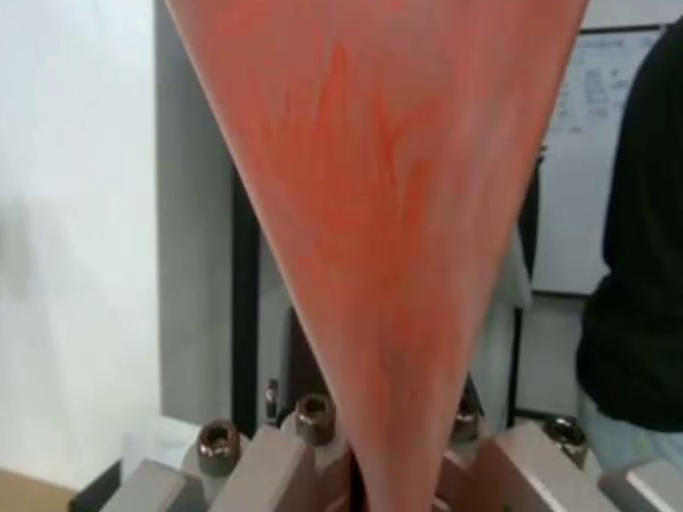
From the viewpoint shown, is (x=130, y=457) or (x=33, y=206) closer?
(x=130, y=457)

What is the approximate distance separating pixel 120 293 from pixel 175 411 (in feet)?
0.595

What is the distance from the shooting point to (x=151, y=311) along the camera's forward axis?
2.524 ft

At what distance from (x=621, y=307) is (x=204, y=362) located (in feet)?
2.767

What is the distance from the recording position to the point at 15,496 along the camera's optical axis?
0.802 m

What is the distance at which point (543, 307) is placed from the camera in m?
2.610

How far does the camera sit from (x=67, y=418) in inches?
32.62

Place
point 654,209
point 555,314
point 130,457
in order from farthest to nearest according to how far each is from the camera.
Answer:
point 555,314
point 654,209
point 130,457

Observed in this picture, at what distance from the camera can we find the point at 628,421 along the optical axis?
0.984 metres

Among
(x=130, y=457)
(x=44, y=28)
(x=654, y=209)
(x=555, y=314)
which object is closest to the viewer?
(x=130, y=457)

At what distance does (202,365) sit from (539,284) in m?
2.086

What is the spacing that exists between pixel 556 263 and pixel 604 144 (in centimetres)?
46.9

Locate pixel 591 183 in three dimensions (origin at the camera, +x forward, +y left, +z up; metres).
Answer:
(2.431, -1.210, 0.259)

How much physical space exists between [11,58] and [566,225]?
7.814ft

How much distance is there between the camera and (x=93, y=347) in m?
0.802

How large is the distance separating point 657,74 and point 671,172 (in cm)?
15.1

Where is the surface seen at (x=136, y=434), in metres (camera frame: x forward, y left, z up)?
(0.686, 0.303, -0.198)

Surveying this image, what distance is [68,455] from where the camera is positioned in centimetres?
83.5

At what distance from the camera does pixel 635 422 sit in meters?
0.975

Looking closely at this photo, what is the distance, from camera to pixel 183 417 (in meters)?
0.848

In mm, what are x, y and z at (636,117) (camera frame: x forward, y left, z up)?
(999, -581, 204)

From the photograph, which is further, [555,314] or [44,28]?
[555,314]

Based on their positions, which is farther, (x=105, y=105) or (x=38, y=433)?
(x=38, y=433)
